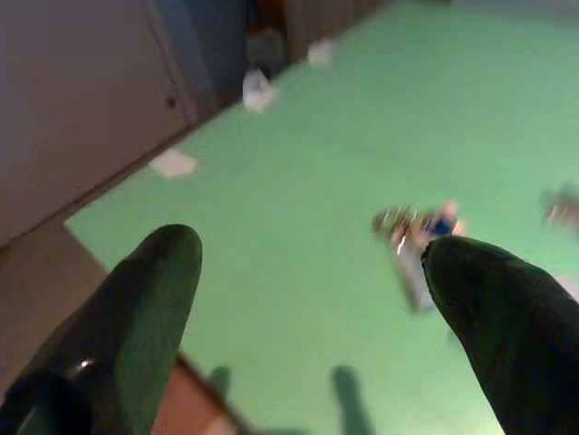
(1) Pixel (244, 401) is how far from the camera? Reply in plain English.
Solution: About 24.0 centimetres from the camera.
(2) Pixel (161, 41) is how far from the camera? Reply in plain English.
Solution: About 105.7 centimetres from the camera.
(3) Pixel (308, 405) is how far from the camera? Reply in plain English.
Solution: About 23.4 centimetres from the camera.
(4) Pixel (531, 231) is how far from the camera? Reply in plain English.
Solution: About 29.4 centimetres from the camera.
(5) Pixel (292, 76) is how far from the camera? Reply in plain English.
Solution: About 48.8 centimetres from the camera.
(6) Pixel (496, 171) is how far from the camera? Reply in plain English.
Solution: About 33.8 centimetres from the camera.
